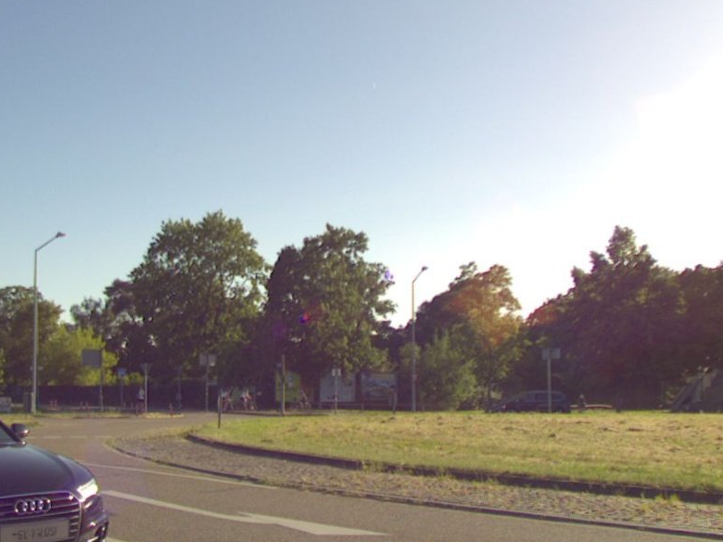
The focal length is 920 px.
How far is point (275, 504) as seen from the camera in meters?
11.0

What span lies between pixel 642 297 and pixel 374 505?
64.1 metres

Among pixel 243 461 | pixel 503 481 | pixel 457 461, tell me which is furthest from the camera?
pixel 243 461

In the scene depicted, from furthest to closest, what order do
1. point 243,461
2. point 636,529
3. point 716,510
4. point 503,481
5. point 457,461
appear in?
point 243,461
point 457,461
point 503,481
point 716,510
point 636,529

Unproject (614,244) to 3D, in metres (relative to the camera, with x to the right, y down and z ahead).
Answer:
(17.55, -1.65, 70.55)

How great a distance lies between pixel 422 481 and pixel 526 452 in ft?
14.8

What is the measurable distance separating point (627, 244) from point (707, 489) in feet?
201

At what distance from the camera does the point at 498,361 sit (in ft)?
229

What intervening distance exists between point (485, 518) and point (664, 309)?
62710 millimetres

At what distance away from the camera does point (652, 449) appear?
58.5 feet

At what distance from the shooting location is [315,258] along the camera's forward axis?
7980cm

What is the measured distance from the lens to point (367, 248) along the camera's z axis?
7935 cm

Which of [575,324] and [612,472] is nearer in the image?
[612,472]

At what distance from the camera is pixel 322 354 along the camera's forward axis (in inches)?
3128

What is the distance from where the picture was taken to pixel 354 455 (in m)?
16.2

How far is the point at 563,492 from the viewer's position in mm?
11747

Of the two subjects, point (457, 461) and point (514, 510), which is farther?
point (457, 461)

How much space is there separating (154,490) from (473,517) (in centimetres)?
468

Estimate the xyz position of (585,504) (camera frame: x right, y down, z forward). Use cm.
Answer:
(245, 255, 1074)

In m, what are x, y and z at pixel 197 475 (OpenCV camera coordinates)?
(-2.63, 3.22, 14.57)

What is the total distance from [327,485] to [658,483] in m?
4.09

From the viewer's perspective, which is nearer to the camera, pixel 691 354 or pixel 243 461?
pixel 243 461

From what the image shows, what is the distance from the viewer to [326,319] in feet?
248
